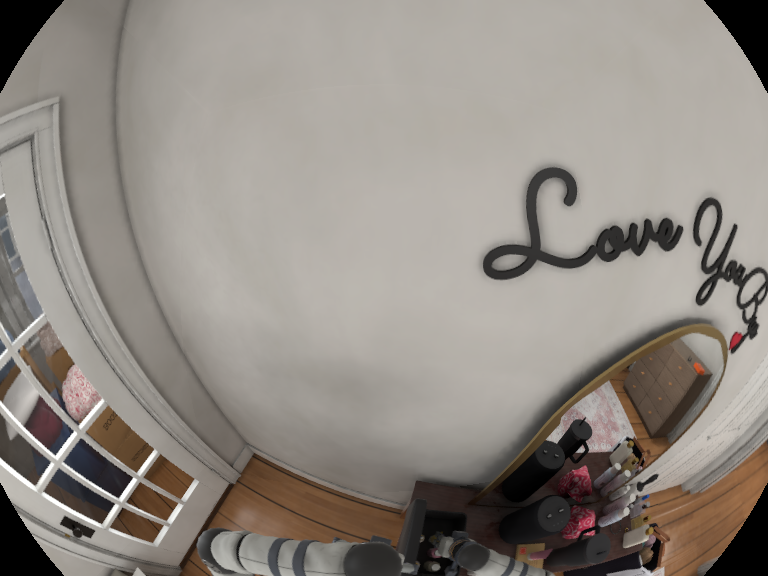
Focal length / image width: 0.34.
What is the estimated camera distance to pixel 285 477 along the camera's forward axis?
129.6 centimetres

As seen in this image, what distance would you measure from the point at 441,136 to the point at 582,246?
23.4 cm

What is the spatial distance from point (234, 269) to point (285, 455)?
3.946 feet

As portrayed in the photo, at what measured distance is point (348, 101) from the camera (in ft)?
0.888

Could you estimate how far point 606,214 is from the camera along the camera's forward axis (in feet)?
0.792

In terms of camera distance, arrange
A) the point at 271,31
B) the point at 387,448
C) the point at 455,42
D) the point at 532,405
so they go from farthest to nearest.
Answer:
the point at 387,448
the point at 532,405
the point at 271,31
the point at 455,42

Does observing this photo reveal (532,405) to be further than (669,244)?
Yes

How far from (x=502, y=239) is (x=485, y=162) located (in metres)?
0.101

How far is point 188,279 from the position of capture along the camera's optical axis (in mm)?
574

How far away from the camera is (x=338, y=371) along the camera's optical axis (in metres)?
0.550

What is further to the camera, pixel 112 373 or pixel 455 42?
pixel 112 373

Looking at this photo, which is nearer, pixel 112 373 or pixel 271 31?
pixel 271 31

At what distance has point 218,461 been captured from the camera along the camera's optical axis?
3.466ft

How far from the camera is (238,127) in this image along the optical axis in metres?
0.323

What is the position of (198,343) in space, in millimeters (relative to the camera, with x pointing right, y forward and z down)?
(-671, 757, 201)

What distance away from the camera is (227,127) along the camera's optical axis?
0.326 meters

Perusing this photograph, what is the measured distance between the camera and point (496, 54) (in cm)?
19.2

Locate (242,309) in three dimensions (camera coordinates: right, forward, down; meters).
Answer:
(-0.333, 0.548, 0.051)

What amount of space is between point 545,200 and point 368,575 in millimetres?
479

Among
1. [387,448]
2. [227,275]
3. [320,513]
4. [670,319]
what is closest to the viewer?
[670,319]

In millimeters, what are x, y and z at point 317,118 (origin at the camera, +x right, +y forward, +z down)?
(-90, 292, -230)

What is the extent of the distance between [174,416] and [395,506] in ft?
4.207

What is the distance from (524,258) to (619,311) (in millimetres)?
205
